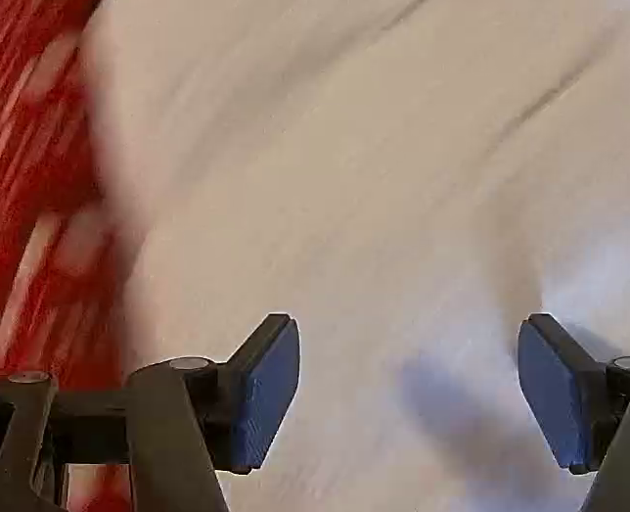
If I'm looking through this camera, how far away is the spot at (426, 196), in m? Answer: 0.227 m
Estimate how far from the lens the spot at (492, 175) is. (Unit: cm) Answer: 21.0 cm
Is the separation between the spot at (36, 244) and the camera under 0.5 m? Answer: Yes
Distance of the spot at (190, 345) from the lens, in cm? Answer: 29.4 cm
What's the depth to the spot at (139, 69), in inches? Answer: 13.2 in
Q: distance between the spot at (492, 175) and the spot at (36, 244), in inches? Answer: 10.4 in
